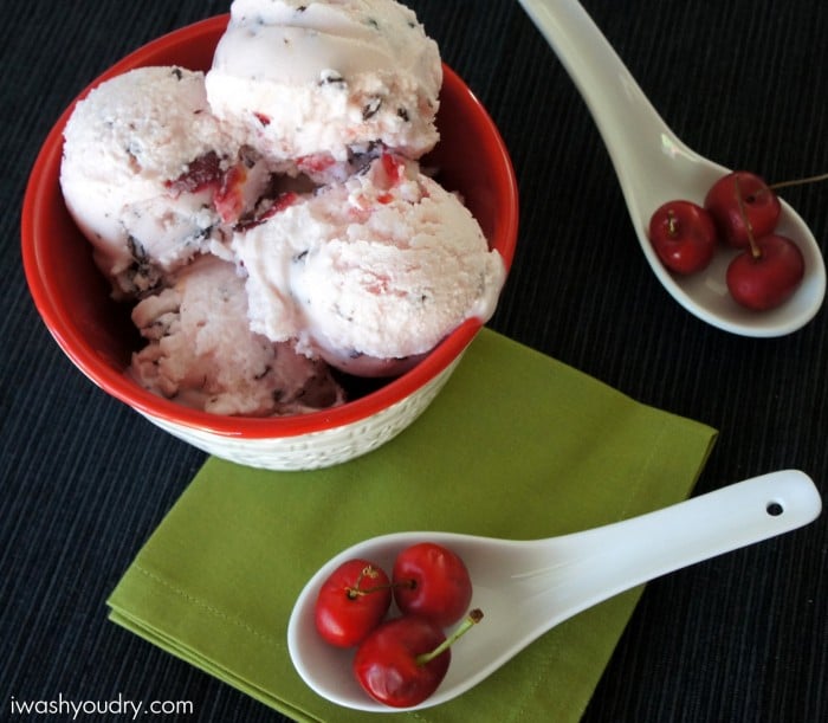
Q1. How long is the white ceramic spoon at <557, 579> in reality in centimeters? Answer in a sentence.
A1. The longest measurement of the white ceramic spoon at <557, 579> is around 13.9 cm.

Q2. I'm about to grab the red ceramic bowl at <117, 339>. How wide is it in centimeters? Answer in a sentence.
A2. The breadth of the red ceramic bowl at <117, 339> is about 11.4 cm.

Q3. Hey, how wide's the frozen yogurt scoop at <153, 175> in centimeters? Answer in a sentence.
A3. The breadth of the frozen yogurt scoop at <153, 175> is about 5.2 cm.

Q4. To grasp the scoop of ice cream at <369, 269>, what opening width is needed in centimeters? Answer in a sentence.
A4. Measured across, the scoop of ice cream at <369, 269> comes to 5.8 cm.

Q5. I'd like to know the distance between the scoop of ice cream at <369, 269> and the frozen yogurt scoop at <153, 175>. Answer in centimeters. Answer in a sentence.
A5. The vector from the scoop of ice cream at <369, 269> to the frozen yogurt scoop at <153, 175> has a length of 5.7 cm.

